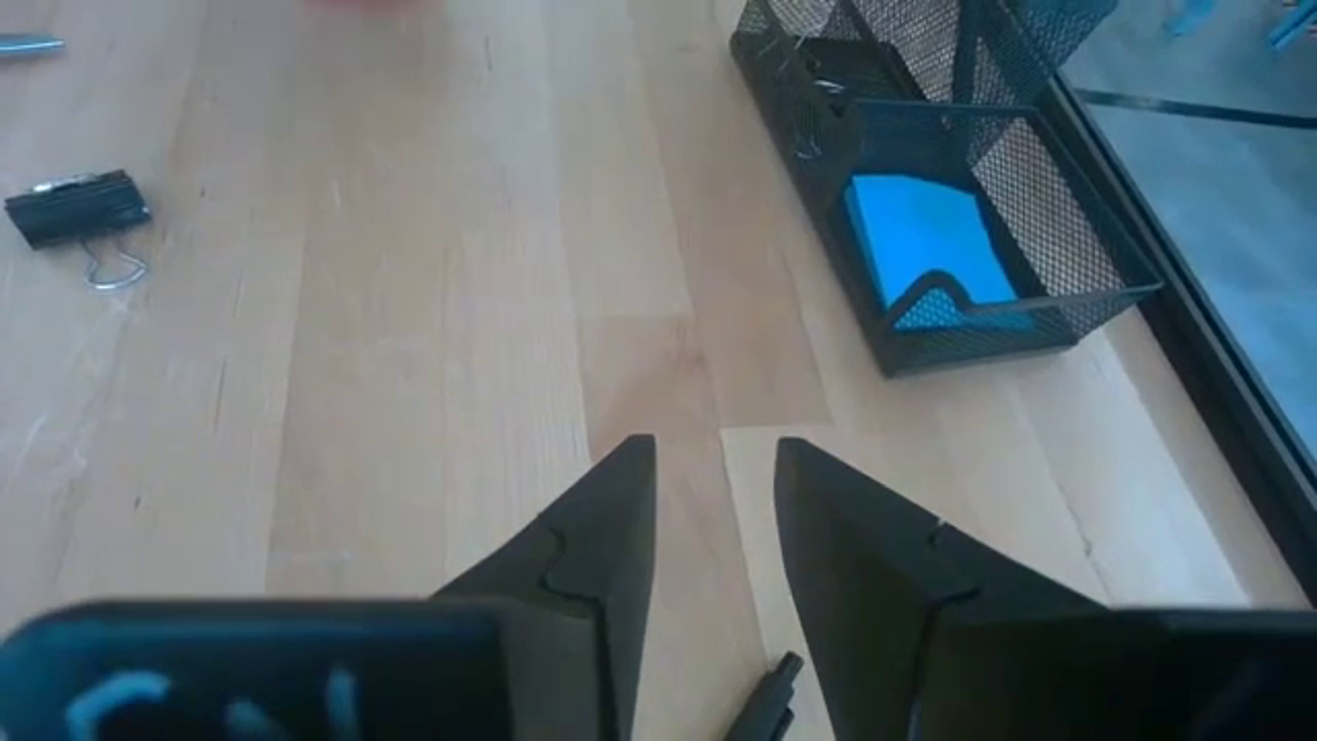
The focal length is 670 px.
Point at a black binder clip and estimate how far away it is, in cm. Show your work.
Pixel: (79, 208)
Edges: (70, 177), (97, 289)
Span in pixels = √((97 − 70)² + (289 − 177)²) = 115 px
True span ≈ 3.7 cm
Distance from the camera = focal length × true span / span in pixels = 670 × 3.7 / 115 = 21.6 cm
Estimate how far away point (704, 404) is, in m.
0.24
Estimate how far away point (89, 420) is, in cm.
19.1
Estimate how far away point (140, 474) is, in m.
0.19
